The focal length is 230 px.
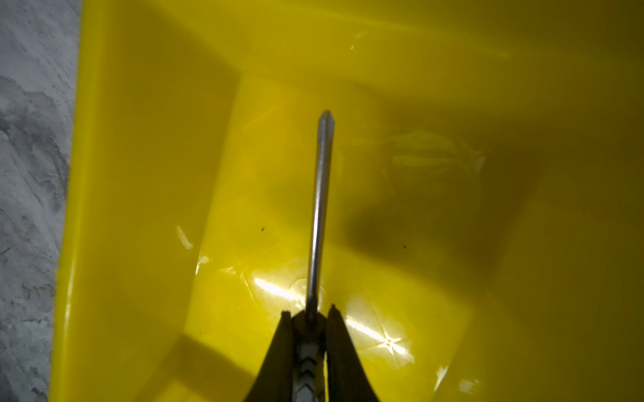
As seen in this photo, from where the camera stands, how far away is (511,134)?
0.102 meters

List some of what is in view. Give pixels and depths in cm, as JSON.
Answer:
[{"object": "shallow bright-yellow plastic bin", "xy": [139, 174], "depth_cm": 9.9}, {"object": "slim metal-shafted screwdriver", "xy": [321, 194], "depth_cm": 8.3}]

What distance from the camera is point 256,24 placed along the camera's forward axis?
8.7 centimetres

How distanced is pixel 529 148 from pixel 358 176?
78 mm

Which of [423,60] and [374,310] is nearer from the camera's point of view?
[423,60]

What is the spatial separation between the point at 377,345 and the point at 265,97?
0.499ft

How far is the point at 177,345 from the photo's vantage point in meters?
0.164

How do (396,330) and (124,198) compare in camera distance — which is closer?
(124,198)

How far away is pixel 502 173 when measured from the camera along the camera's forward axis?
0.352 feet

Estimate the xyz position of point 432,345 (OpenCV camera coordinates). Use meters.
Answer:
(0.067, 0.078, 0.127)

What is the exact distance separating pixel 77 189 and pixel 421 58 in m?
0.133

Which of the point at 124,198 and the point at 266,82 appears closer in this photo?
the point at 124,198

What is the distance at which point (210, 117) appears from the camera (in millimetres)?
125

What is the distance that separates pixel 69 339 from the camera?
0.317 feet

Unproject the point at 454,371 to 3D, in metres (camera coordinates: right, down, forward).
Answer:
(0.075, 0.086, 0.120)

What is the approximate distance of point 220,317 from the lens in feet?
0.524

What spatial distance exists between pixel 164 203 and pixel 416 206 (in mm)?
131

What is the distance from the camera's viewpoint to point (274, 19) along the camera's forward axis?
0.080m
